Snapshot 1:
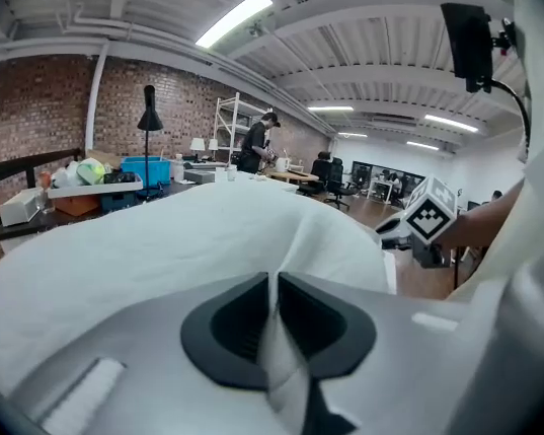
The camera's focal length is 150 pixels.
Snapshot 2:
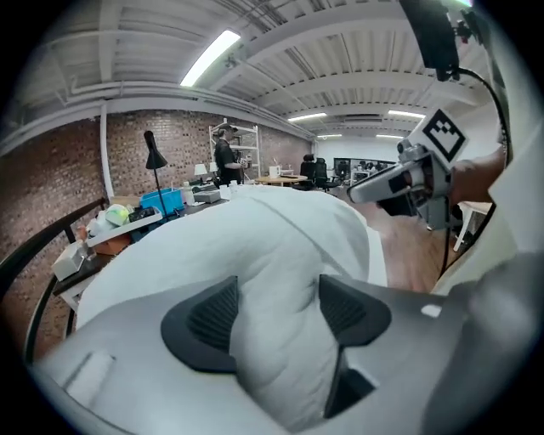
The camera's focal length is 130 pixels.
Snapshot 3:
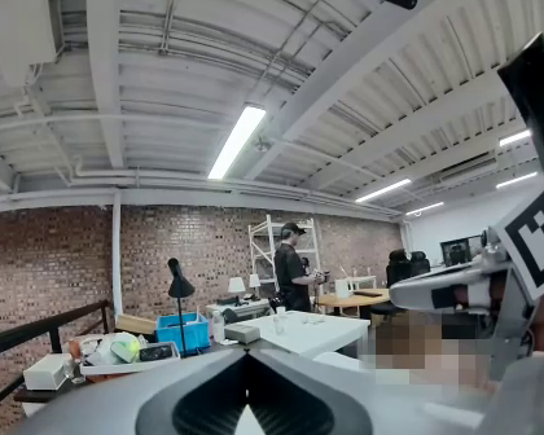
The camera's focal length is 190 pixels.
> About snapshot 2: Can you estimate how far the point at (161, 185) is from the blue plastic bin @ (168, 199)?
1.88 m
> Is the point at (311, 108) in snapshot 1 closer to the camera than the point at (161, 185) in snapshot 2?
No
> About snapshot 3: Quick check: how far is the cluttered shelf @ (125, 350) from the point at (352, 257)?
4.99 m
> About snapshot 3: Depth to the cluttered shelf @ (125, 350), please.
0.48 m
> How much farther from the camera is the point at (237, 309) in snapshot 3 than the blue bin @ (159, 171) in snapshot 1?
1.34 m
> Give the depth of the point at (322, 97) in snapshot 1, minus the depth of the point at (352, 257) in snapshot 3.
-1.14 m
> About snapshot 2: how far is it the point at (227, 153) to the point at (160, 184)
1.54 m
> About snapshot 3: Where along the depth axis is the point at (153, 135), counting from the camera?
2.18 m
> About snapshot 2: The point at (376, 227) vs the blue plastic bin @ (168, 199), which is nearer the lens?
The blue plastic bin @ (168, 199)
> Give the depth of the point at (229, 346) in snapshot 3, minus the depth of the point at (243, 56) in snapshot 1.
-1.12 m
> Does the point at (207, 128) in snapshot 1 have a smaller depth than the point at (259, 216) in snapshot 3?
Yes
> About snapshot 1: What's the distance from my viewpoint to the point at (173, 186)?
0.80 m
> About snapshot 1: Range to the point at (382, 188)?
4.93 m
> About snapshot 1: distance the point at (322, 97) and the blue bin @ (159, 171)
4.83 m
